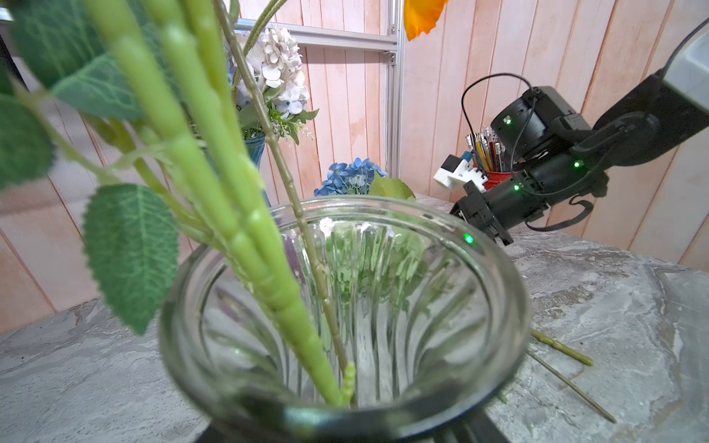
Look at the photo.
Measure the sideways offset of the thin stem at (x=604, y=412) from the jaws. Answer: 9.0 in right
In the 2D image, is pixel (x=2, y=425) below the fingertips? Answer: yes
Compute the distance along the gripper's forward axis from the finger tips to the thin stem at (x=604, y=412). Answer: approximately 2.6 in
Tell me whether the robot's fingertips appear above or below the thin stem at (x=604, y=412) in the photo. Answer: above
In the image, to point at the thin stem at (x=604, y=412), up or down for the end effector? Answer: down
